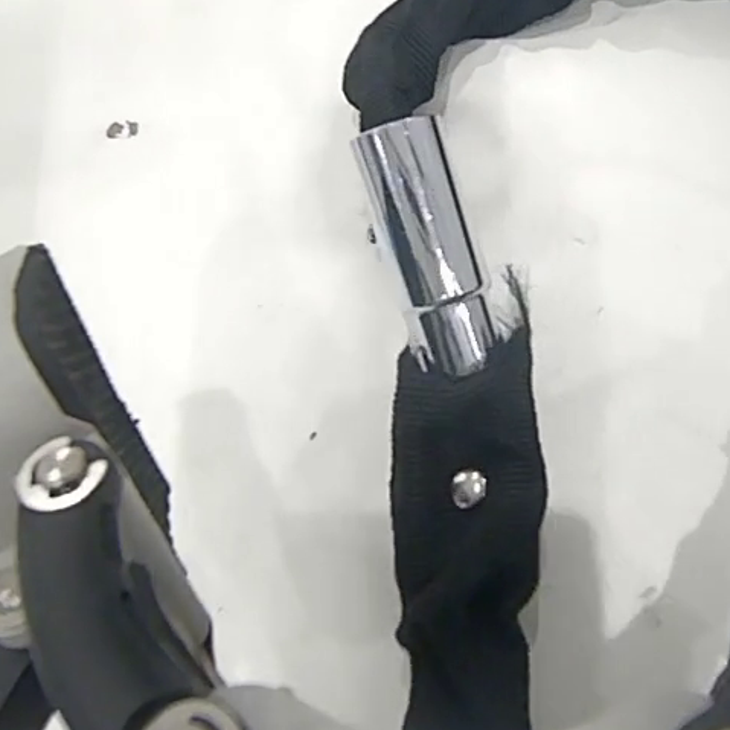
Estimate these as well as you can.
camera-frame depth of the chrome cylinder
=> approx. 13.3 cm
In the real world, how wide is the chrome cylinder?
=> approx. 1.5 cm
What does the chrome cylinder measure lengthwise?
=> approx. 4.8 cm
